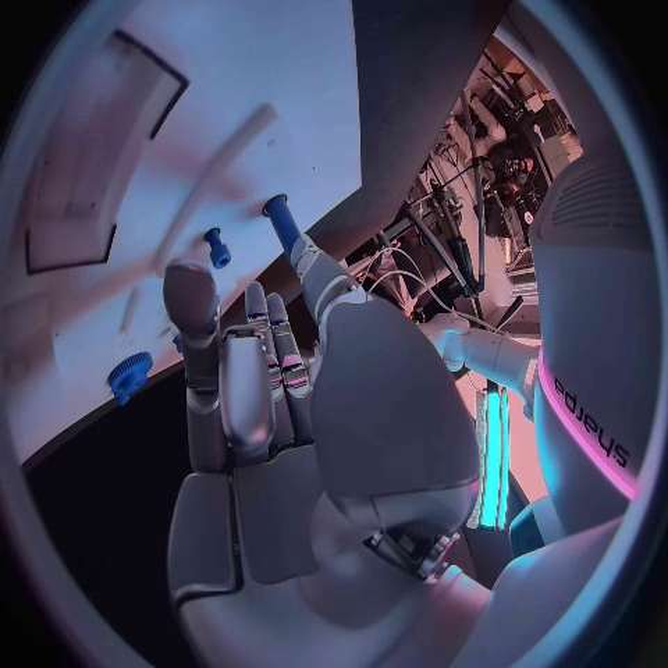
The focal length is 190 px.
Input: Looking at this photo, what's the depth of the spot at pixel 208,162? Report lengths in inches.
Output: I'd say 2.5 inches.
Input: Work out how far the spot at pixel 322,223 is from the camera's viewpoint. Report lengths in inches.
Output: 9.7 inches, roughly.
Input: Which is more close to camera, the spot at pixel 217,217 or the spot at pixel 365,132?
Output: The spot at pixel 217,217 is closer.
Input: depth from camera for the spot at pixel 171,238
Report lengths in inches.
Output: It's about 3.3 inches away.
Input: Give me the depth of the spot at pixel 454,359. Report lengths in inches.
Output: Approximately 15.9 inches.
Input: distance camera the spot at pixel 397,144
Report lengths in inches.
Output: Close to 6.2 inches.
Input: Tell me how far it is between the spot at pixel 171,238 and the spot at pixel 397,144. Report lengths in inches.
Output: Looks like 8.7 inches.
